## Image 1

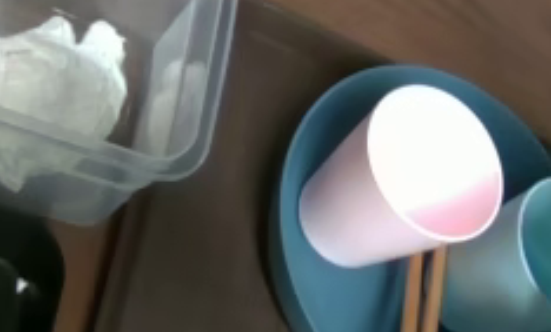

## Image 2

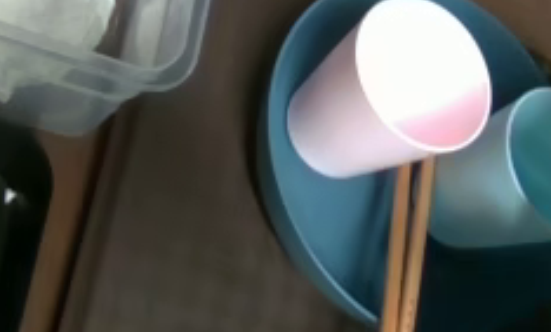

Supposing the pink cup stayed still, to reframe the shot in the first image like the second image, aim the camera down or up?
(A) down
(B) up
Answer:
A
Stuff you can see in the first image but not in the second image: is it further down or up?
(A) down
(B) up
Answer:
B
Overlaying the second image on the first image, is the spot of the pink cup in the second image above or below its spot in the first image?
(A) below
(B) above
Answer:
B
